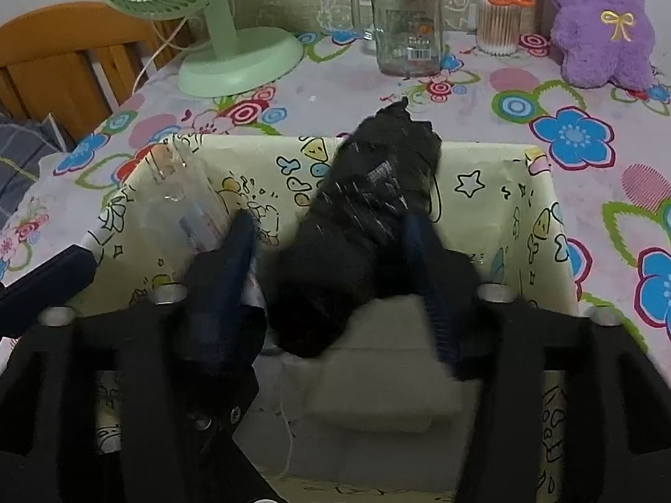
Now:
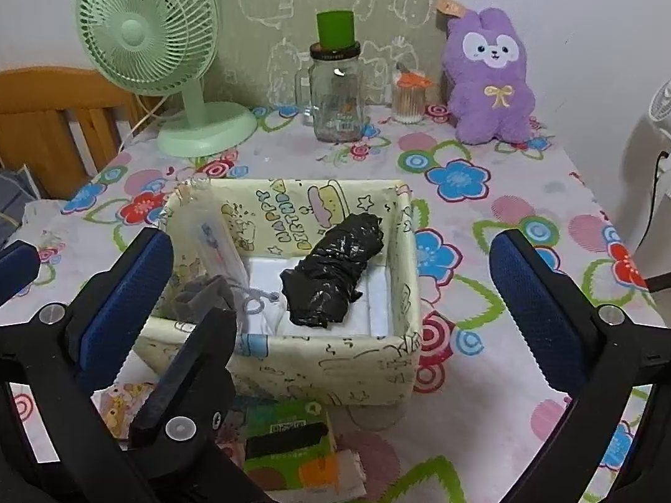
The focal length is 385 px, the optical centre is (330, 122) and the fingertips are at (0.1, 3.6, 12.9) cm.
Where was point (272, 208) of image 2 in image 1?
[305, 186]
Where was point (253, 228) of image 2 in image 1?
[276, 216]
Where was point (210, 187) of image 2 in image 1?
[203, 150]
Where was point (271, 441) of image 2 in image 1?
out of view
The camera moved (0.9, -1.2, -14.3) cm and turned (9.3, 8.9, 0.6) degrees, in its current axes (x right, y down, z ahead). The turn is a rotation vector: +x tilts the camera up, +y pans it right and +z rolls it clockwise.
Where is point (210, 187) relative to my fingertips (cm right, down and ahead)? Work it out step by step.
In image 1: (203, 150)
Lens distortion: small
With the camera's turn undone = (203, 150) rotated by (-9.3, -8.9, -0.6) degrees = (128, 220)
Disparity in x = 128 - 210 = -82 px
Pixels from centre = 128 - 330 = -202 px
Depth = (focal length * move right - pixels from centre * move ahead) / disparity = (385 * 0.9 - (-202) * (-14.3)) / (-82) = (346.5 - 2888.6) / (-82) = -2542.1 / (-82) = 31.0 cm
Right of the camera: about -10.1 cm
Down from the camera: about 5.4 cm
Offset = (right, down, depth) - fingertips = (-10.1, 5.4, 31.0) - (0.1, 3.6, 12.9) = (-10.2, 1.8, 18.1) cm
Between the fingers? no
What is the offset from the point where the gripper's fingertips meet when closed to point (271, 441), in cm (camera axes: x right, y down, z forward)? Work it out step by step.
In image 1: out of view, so can't triangulate
Depth: about 17.0 cm
Right of the camera: about -3.5 cm
Down from the camera: about 19.2 cm
Offset = (right, down, depth) - fingertips = (-3.5, 19.2, 17.0) - (0.1, 3.6, 12.9) = (-3.6, 15.6, 4.1) cm
Between the fingers? no
